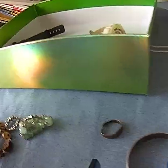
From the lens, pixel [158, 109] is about 15.9 cm away.
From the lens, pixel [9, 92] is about 25.5 cm away.
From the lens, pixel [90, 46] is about 15.6 cm away.
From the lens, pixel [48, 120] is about 18.0 cm away.
